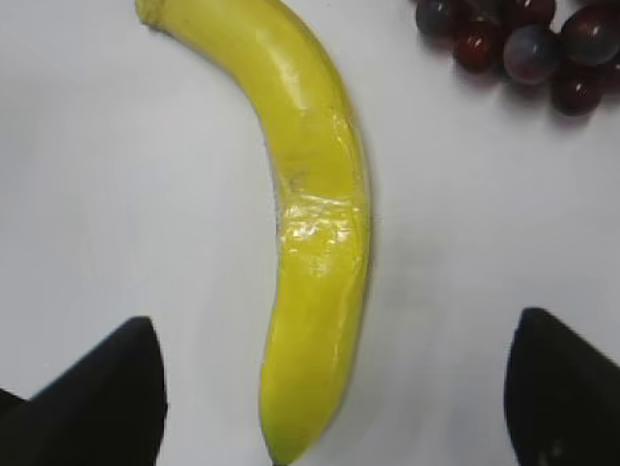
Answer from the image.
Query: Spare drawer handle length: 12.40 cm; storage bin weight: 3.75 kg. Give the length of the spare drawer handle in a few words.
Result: 12.40 cm
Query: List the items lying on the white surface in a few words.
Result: A banana and dark grapes
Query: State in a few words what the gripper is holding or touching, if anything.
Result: Nothing
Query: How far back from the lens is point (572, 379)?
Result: 9.2 cm
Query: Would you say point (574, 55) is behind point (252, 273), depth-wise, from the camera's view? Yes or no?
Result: No
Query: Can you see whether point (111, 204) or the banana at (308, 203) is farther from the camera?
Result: Point (111, 204)
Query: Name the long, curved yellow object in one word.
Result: Banana
